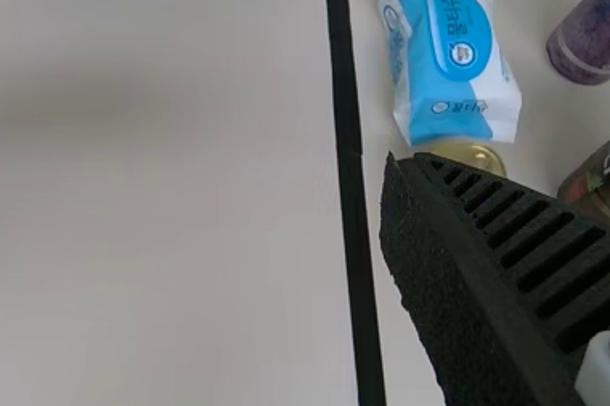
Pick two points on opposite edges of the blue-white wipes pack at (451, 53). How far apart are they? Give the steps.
True size: about 7.7 cm
Opposite edges: (390, 62), (498, 47)
Apparent size = sqrt((498 - 390)^2 + (62 - 47)^2) = 109 px
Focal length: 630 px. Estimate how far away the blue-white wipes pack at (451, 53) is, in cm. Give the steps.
Depth = focal length * true size / apparent size = 630 * 7.7 / 109 = 44.5 cm
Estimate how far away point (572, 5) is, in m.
0.535
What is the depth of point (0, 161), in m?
0.467
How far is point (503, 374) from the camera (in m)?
0.070
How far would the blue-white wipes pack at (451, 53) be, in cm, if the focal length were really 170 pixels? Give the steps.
Depth = focal length * true size / apparent size = 170 * 7.7 / 109 = 12.0 cm
